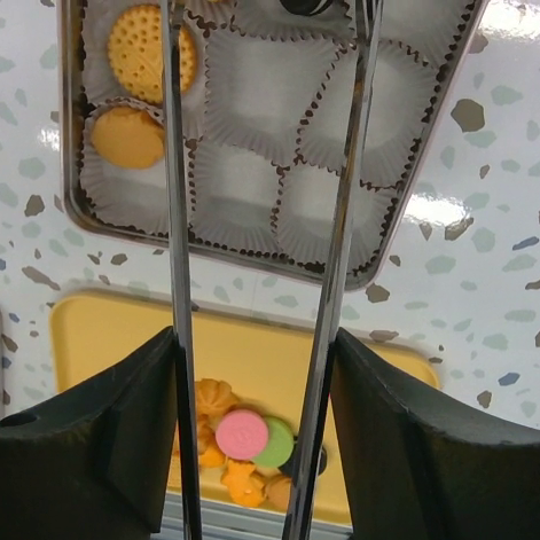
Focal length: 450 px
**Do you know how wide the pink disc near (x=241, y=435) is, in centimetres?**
Around 4.3 centimetres across.

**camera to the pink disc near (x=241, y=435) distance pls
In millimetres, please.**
Roughly 378 millimetres from the viewpoint.

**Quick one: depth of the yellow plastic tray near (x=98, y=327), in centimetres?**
Roughly 36.2 centimetres.

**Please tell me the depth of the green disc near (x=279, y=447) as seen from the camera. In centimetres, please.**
That's 38.5 centimetres.

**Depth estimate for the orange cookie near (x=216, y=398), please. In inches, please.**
The orange cookie near (x=216, y=398) sits about 14.8 inches away.

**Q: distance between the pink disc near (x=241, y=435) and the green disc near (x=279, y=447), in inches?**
~1.4 inches

